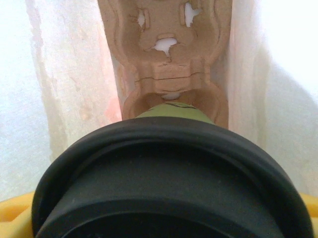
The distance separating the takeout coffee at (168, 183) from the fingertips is 2.0 in.
